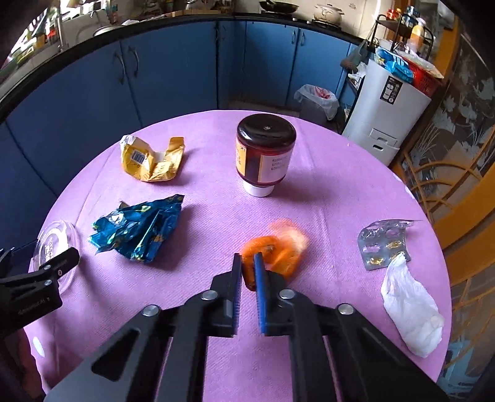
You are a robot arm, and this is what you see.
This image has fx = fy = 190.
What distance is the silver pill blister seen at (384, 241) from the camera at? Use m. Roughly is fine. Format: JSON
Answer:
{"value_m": 0.15}
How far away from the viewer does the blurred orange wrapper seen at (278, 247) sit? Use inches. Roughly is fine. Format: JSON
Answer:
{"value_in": 6}
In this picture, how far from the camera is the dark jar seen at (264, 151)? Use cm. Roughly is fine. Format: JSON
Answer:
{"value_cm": 12}
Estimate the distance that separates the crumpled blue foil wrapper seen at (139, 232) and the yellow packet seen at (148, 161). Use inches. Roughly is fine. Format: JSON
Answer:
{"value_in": 3}
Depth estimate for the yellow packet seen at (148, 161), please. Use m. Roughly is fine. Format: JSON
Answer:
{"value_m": 0.17}
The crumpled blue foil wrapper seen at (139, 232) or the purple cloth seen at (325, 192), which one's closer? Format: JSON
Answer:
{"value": "crumpled blue foil wrapper"}
